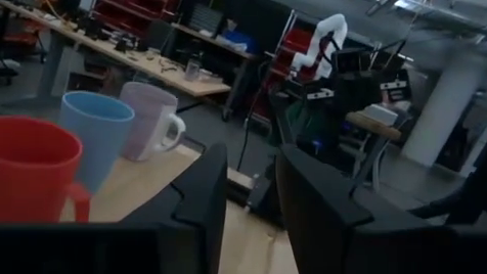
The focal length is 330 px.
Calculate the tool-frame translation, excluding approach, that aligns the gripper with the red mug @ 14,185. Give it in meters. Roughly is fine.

0.17 meters left; 0.08 meters down

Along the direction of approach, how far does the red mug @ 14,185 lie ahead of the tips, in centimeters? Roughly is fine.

Around 11 centimeters

